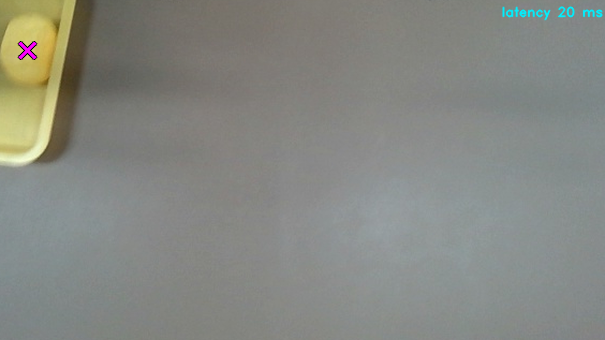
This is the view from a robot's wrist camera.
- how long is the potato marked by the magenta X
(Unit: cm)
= 9.3
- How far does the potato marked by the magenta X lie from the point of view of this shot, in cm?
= 52.2
